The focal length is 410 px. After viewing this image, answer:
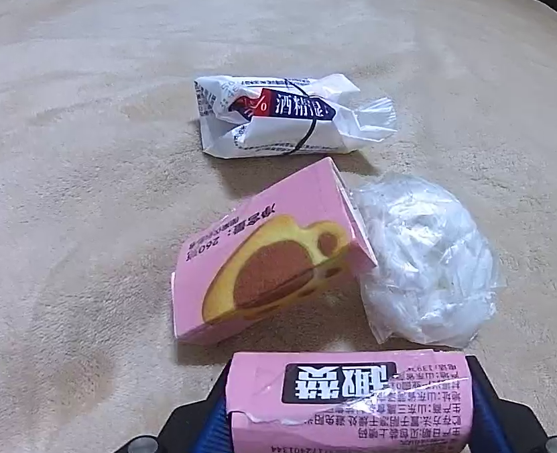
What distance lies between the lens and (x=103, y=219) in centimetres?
15.3

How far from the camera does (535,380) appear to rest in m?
0.126

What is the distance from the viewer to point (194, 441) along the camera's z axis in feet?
0.259

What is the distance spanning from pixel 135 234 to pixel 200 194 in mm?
34

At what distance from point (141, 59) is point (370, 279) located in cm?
21.8

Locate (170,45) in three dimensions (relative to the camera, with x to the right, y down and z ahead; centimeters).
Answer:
(-8.1, -12.7, 26.9)

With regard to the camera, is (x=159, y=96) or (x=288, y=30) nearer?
(x=159, y=96)

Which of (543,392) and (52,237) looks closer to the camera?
(543,392)

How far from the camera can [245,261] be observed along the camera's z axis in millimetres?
116

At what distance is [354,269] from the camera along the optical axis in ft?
0.368

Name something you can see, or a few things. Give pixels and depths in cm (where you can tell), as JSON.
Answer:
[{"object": "white wipes packet", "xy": [279, 119], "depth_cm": 16.4}, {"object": "beige bed", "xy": [17, 152], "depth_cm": 17.8}, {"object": "crumpled clear plastic bag", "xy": [426, 267]}]

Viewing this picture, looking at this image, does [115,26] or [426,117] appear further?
[115,26]

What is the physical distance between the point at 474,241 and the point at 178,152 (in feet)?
0.426

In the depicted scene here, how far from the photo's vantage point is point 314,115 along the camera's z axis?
0.565ft

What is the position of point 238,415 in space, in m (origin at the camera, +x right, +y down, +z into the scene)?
(-0.011, 0.044, 0.092)

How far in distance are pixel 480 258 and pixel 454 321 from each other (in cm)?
2.4

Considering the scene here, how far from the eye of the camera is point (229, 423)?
94 mm

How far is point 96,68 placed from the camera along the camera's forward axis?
9.51 inches
